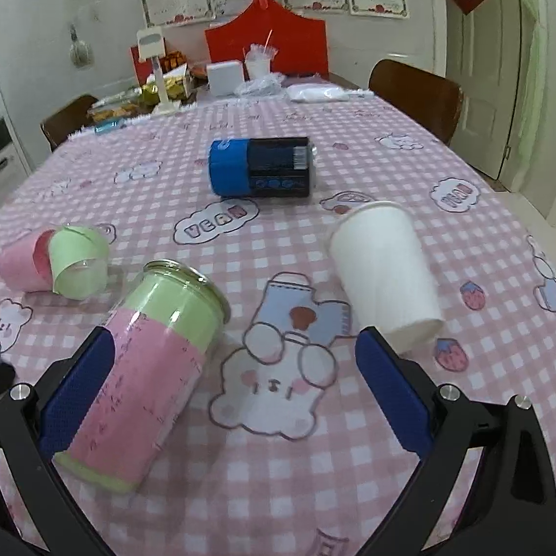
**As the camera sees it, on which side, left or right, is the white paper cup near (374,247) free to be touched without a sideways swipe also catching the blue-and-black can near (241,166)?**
Right

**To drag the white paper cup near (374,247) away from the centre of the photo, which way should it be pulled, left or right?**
Right

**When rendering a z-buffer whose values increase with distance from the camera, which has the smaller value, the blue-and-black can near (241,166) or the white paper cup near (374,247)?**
The white paper cup

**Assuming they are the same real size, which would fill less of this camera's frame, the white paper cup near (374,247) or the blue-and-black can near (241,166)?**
The blue-and-black can

